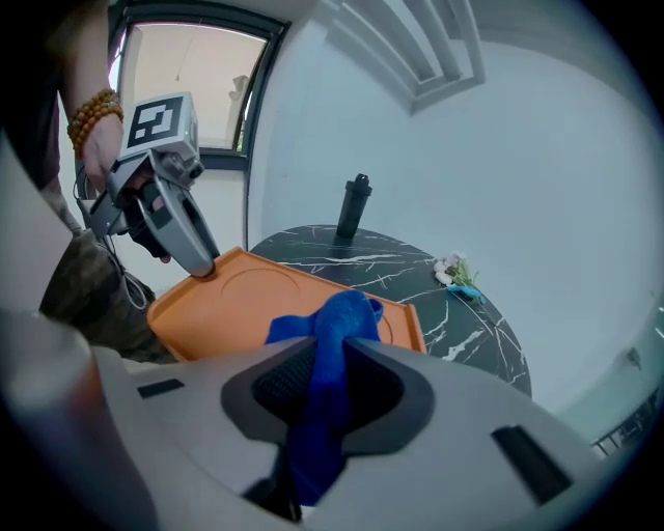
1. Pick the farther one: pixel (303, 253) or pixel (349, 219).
Pixel (349, 219).
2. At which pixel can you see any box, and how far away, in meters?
(240, 300), 0.137 metres
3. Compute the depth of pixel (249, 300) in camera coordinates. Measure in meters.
0.141 metres.
